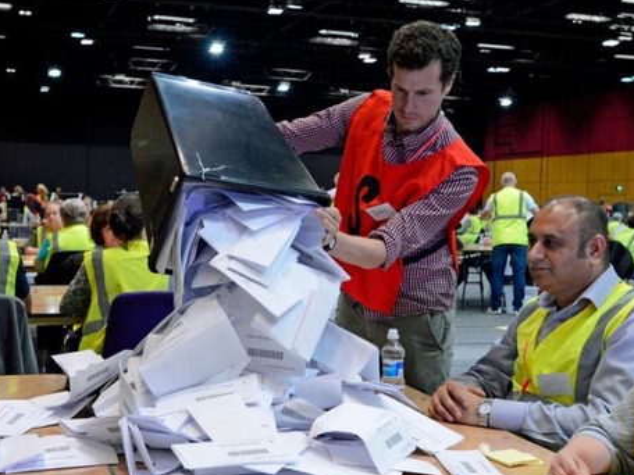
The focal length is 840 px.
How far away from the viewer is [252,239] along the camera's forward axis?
1.79 meters

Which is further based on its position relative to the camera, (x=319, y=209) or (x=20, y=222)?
(x=20, y=222)

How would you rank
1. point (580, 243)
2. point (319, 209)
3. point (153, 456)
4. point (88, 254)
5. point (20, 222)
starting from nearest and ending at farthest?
1. point (153, 456)
2. point (319, 209)
3. point (580, 243)
4. point (88, 254)
5. point (20, 222)

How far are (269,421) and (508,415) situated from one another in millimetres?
753

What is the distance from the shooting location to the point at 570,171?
80.3 ft

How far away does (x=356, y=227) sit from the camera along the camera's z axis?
2.73m

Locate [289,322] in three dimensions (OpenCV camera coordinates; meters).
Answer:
(-0.06, 0.18, 1.77)

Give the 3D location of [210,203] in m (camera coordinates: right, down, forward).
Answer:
(-0.23, -0.07, 1.85)

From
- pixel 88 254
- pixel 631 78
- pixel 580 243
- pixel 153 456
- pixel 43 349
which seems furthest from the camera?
pixel 631 78

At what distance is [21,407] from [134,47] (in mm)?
17803

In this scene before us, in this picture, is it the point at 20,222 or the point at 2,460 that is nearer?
the point at 2,460

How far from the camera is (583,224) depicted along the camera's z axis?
247 cm

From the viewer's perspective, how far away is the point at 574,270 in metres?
2.44

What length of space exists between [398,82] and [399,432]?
1.15 m

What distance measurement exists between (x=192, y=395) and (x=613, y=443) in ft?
2.95

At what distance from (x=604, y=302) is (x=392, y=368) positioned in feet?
2.04

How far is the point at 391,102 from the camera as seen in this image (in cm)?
269

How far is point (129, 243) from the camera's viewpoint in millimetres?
4039

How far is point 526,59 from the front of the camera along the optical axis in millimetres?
19016

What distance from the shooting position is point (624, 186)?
74.1ft

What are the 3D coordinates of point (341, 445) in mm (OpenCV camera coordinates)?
(49, 420, 1707)

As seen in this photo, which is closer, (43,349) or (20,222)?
(43,349)

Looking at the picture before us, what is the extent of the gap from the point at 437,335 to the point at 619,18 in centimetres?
1392
